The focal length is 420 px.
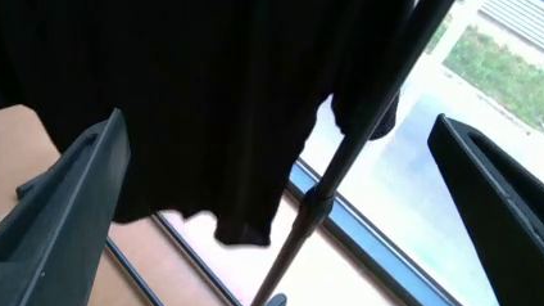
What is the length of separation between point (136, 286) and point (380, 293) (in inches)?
28.34

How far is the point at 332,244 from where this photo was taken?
1336mm

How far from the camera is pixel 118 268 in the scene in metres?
1.145

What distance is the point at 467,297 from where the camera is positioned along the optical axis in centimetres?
123.0

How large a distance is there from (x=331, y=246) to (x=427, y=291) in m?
0.305

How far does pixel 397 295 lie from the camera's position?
1.279 m

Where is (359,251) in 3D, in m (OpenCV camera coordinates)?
(0.270, 0.306, 1.306)

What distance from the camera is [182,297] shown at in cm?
113.7

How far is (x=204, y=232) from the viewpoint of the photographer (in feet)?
4.130

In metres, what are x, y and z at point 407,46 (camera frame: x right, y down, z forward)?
(0.089, -0.070, 0.280)

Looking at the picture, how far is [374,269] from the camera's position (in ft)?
4.268

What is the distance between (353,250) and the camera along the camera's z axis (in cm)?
132.6

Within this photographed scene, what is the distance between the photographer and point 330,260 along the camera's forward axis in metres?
1.305

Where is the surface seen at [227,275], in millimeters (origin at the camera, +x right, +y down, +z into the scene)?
(-130, 354, 1193)
